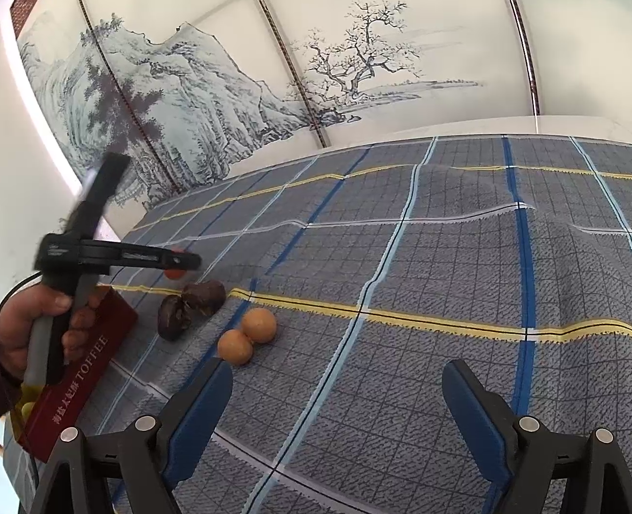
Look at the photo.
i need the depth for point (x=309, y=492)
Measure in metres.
0.109
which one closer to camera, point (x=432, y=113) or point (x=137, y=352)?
point (x=137, y=352)
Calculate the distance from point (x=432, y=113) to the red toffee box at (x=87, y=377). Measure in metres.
0.717
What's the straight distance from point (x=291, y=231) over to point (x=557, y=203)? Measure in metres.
0.263
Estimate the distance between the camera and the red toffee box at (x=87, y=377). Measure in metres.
0.238
